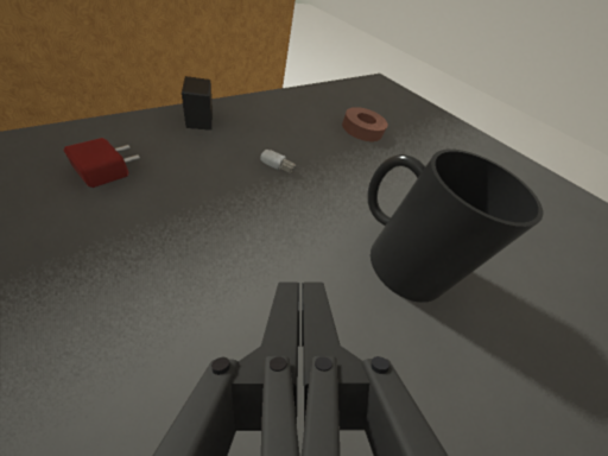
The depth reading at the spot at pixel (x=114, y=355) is 6.5 in.
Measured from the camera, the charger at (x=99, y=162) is 9.1 in away.
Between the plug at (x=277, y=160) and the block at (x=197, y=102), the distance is 4.5 in.
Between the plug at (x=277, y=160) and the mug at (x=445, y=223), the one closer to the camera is the mug.
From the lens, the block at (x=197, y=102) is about 12.1 in away.
